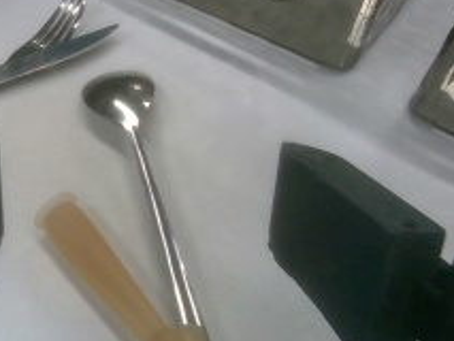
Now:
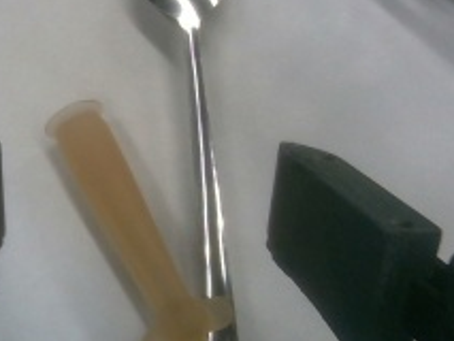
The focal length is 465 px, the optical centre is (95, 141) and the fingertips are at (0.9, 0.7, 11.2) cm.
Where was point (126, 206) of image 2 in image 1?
[105, 266]
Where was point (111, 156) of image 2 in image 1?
[88, 231]
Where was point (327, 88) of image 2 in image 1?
[245, 151]
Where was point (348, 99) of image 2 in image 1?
[263, 156]
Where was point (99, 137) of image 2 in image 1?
[77, 220]
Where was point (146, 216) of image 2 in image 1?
[124, 273]
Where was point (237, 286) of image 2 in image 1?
[206, 313]
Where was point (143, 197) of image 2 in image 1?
[120, 260]
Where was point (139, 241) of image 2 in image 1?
[119, 291]
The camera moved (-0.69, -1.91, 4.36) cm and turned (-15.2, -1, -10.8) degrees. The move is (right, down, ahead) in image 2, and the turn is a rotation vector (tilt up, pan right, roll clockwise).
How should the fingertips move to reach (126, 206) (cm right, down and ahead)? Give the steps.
Same point in image 1: (105, 266)
Lens distortion: small
With the camera's turn undone = (105, 266) rotated by (15.2, 1, 10.8) degrees = (101, 141)
Shift in y = 141 − 206 = -65 px
Pixels from centre = 141 − 141 = 0 px
Depth = (focal length × move down − pixels from centre × move ahead) / shift = (465 × (-1.91) − 0 × 4.36) / (-65) = (-888.15 − 0) / (-65) = -888.15 / (-65) = 13.7 cm
Right of the camera = (x − centre x) × depth / focal length = (126 − 95) × 13.7 / 465 = 0.9 cm
Down from the camera = (y − centre y) × depth / focal length = (206 − 141) × 13.7 / 465 = 1.9 cm
From the fingertips = (right, down, depth) − fingertips = (0.9, 1.9, 13.7) − (0.9, 0.7, 11.2) = (0.0, 1.2, 2.5) cm
Between the fingers? no
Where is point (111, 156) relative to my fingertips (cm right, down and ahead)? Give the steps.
Same point in image 1: (88, 231)
Lens distortion: small
With the camera's turn undone = (88, 231) rotated by (15.2, 1, 10.8) degrees = (91, 105)
Shift in y = 105 − 156 = -51 px
Pixels from centre = 105 − 141 = -36 px
Depth = (focal length × move down − pixels from centre × move ahead) / shift = (465 × (-1.91) − (-36) × 4.36) / (-51) = (-888.15 − (-156.96)) / (-51) = -731.19 / (-51) = 14.3 cm
Right of the camera = (x − centre x) × depth / focal length = (111 − 95) × 14.3 / 465 = 0.5 cm
Down from the camera = (y − centre y) × depth / focal length = (156 − 141) × 14.3 / 465 = 0.5 cm
From the fingertips = (right, down, depth) − fingertips = (0.5, 0.5, 14.3) − (0.9, 0.7, 11.2) = (-0.4, -0.2, 3.1) cm
Between the fingers? no
